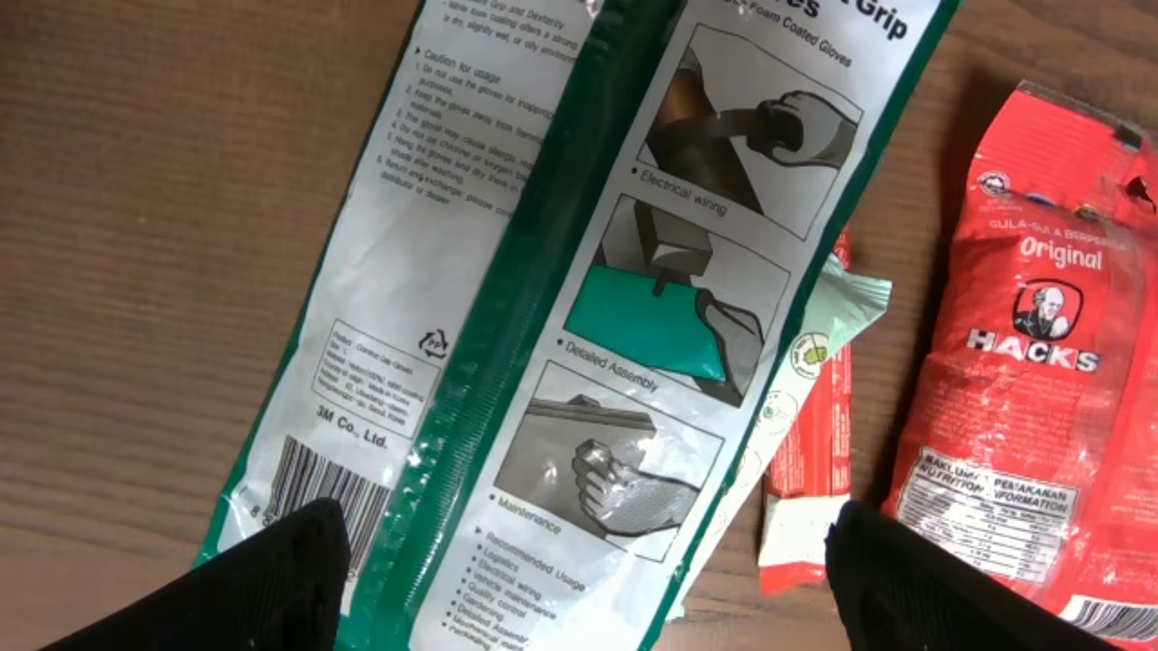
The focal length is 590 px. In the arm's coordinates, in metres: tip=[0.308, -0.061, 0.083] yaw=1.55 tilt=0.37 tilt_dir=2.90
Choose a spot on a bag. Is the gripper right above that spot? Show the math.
Bag: pixel (581, 360)
Where the gripper would land: (561, 438)
Offset right in the picture ≈ 0.006 m
Offset up in the picture ≈ 0.020 m
Picture right, in the arm's axes = (cos(yaw), sin(yaw)) = (cos(1.55), sin(1.55)) = (0.021, 1.000)
Picture up, in the arm's axes = (-sin(yaw), cos(yaw)) = (-1.000, 0.021)
Move = offset right · picture right + offset up · picture up = 0.006 · (0.021, 1.000) + 0.020 · (-1.000, 0.021) = (-0.020, 0.006) m
Target = tip + move = (0.308, -0.061) + (-0.020, 0.006) = (0.288, -0.055) m
Distance to move = √((-0.020)² + 0.006²) = 0.021 m
Lined up (within 0.02 m)? 0.021 ≥ 0.02, so no
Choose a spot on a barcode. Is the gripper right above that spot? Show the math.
Barcode: pixel (312, 478)
Where the gripper would land: (561, 438)
Offset right in the picture ≈ -0.069 m
Offset up in the picture ≈ -0.014 m
Picture right, in the arm's axes = (cos(yaw), sin(yaw)) = (cos(1.55), sin(1.55)) = (0.021, 1.000)
Picture up, in the arm's axes = (-sin(yaw), cos(yaw)) = (-1.000, 0.021)
Move = offset right · picture right + offset up · picture up = -0.069 · (0.021, 1.000) + (-0.014) · (-1.000, 0.021) = (0.013, -0.069) m
Target = tip + move = (0.308, -0.061) + (0.013, -0.069) = (0.321, -0.130) m
Distance to move = √(0.013² + (-0.069)²) = 0.070 m
Lined up (within 0.02 m)? 0.070 ≥ 0.02, so no
